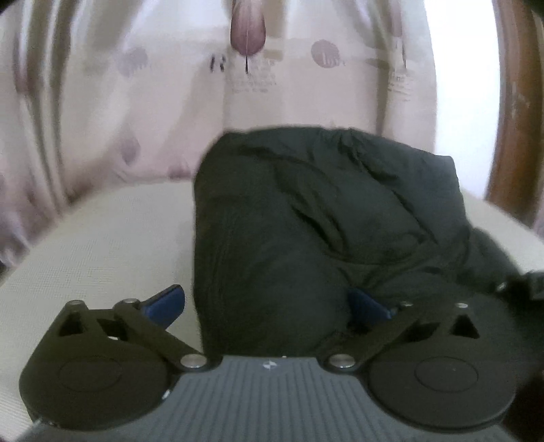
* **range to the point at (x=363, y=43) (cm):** 49
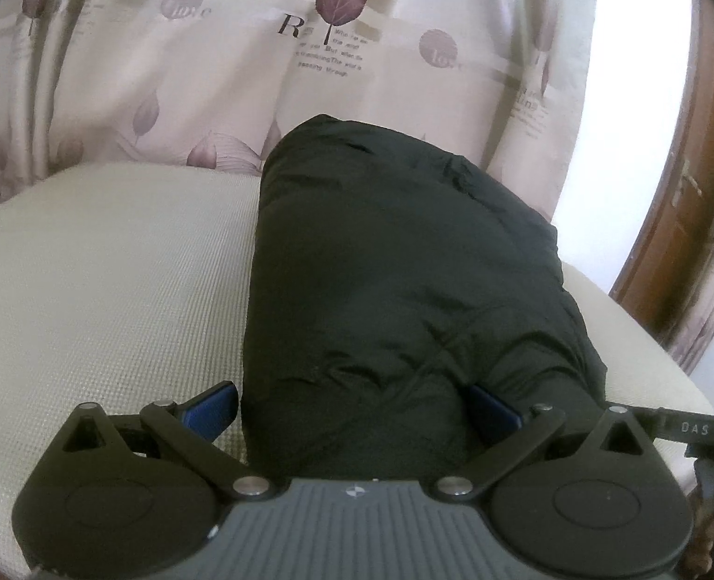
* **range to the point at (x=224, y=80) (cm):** 54
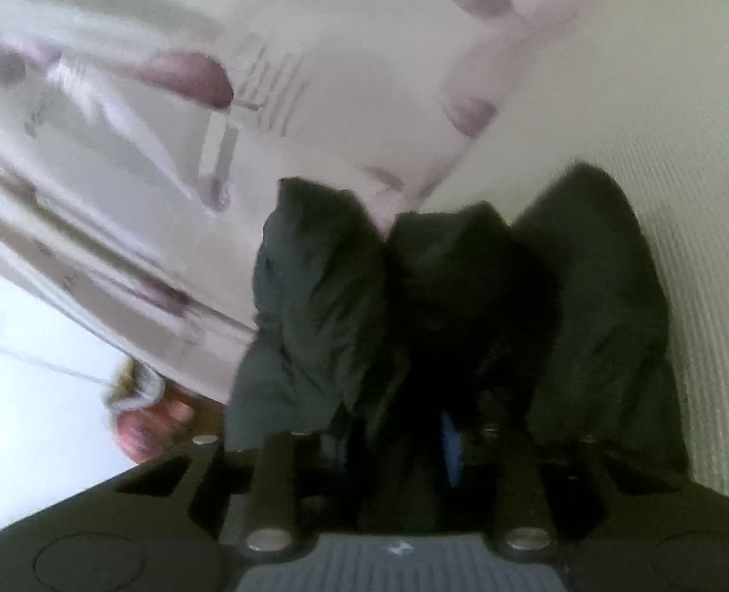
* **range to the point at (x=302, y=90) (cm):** 52
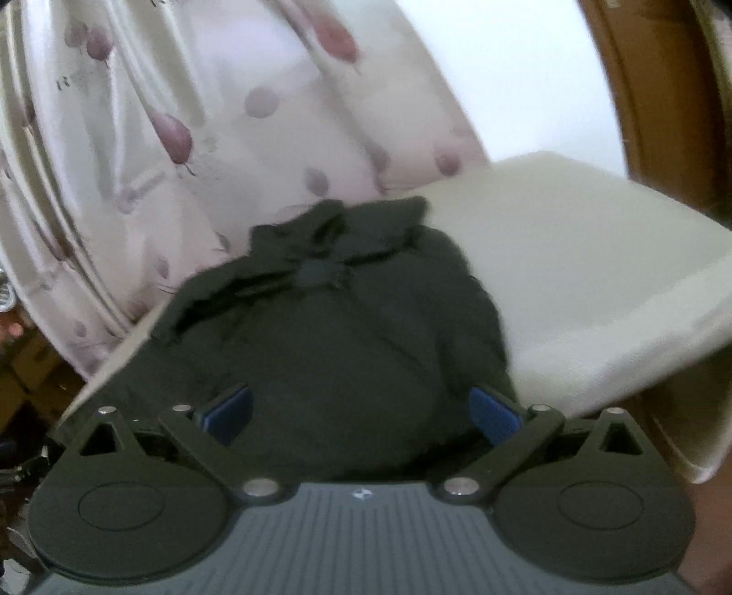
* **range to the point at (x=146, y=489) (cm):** 5
